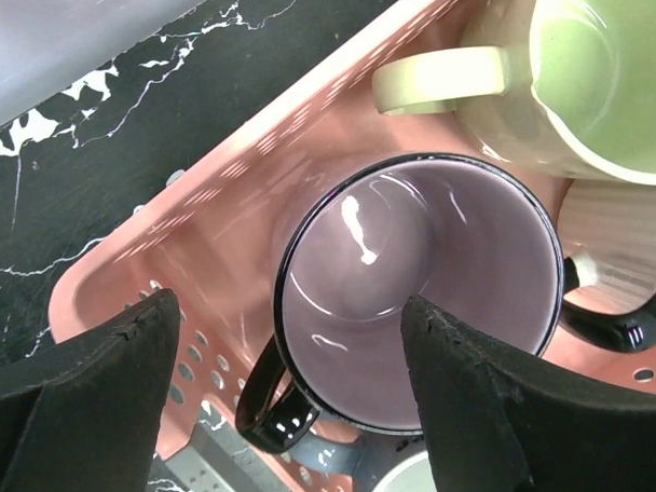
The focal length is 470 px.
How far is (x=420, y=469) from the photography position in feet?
0.504

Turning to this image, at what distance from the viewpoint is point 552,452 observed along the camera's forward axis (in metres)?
0.065

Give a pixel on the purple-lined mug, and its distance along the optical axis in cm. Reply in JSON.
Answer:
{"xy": [409, 256], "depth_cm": 22.3}

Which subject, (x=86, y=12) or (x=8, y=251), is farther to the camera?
(x=8, y=251)

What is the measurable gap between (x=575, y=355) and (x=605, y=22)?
15.8 cm

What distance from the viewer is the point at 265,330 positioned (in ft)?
0.734

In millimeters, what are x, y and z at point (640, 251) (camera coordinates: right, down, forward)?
(111, 2, 173)

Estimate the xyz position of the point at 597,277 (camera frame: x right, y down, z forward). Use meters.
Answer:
(0.114, 0.014, 0.205)

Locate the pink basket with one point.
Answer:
(204, 216)

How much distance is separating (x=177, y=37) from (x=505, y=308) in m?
0.174

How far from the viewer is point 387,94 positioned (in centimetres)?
14.8

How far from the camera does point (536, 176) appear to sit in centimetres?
22.9

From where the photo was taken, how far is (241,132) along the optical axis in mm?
130

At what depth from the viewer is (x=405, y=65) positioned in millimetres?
142

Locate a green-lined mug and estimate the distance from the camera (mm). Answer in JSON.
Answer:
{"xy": [646, 72], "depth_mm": 197}

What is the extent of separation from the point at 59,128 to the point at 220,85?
75 mm

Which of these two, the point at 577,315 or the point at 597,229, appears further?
the point at 597,229

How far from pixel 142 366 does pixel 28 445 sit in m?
0.048

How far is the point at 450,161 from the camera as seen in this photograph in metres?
0.131

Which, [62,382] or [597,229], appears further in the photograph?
[597,229]
